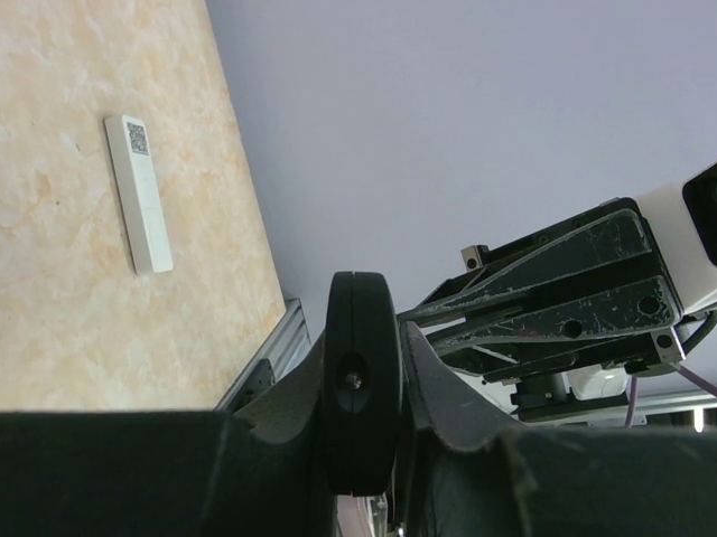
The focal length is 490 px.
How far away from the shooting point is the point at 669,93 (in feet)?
2.358

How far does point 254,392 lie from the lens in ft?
2.041

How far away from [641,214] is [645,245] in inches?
0.94

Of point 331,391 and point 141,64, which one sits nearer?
point 331,391

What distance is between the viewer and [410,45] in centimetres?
75.5

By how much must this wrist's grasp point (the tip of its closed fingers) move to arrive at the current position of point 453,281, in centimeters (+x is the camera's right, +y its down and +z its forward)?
(4.7, -1.2, 11.4)

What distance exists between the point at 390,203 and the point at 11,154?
0.572 metres

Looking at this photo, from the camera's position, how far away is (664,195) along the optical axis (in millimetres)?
219

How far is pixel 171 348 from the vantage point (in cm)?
50.2

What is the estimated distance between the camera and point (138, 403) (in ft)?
1.437

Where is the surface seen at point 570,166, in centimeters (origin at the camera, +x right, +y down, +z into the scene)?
(34.4, -16.6, 77.2)

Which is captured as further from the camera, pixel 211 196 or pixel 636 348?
pixel 211 196

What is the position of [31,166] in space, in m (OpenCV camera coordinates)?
(-0.243, -0.076, 0.364)

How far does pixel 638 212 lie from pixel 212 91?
631 mm

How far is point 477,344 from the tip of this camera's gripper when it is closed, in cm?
7.7

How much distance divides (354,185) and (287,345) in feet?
0.965

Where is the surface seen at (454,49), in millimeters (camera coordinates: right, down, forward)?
(149, -341, 747)

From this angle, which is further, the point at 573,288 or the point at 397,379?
the point at 573,288

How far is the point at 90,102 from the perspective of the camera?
437mm

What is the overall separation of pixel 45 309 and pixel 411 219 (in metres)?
0.589

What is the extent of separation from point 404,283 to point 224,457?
840mm

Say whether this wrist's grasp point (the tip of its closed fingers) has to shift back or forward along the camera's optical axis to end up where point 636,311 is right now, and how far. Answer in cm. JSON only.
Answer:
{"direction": "forward", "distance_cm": 5.4}

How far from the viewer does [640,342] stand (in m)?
0.223

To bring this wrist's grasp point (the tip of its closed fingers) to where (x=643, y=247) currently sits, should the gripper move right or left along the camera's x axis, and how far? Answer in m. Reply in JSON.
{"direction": "right", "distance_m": 0.119}

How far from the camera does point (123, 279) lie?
44.6cm

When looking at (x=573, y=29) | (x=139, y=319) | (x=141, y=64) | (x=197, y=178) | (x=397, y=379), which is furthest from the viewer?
(x=573, y=29)

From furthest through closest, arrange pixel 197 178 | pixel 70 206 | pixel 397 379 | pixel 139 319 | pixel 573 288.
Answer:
pixel 197 178 → pixel 139 319 → pixel 70 206 → pixel 573 288 → pixel 397 379
